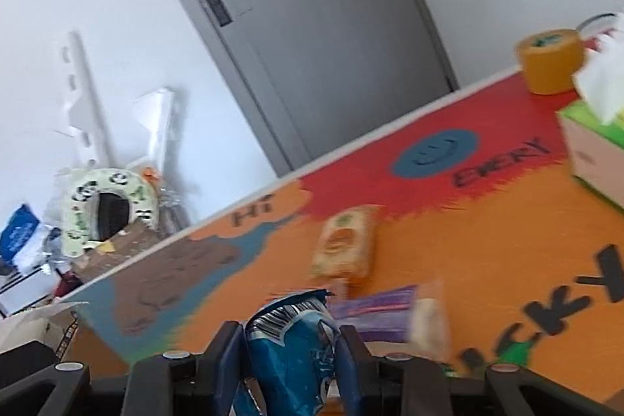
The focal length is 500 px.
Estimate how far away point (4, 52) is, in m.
1.708
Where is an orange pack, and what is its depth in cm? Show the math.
Position in the image: (343, 244)
Edge pixels: (319, 236), (374, 247)
Size in the image = √((374 − 319)² + (247 − 236)²) = 56 px
Physical size ≈ 4.5 cm
Distance from the camera = focal length × physical size / size in the image = 500 × 4.5 / 56 = 40.2 cm
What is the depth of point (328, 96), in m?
1.926
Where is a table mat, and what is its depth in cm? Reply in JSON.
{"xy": [505, 257], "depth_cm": 30.3}
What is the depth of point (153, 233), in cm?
175.6
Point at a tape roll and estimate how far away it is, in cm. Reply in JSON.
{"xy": [548, 59], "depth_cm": 44.2}
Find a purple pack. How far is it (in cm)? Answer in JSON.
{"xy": [379, 310], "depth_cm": 26.7}
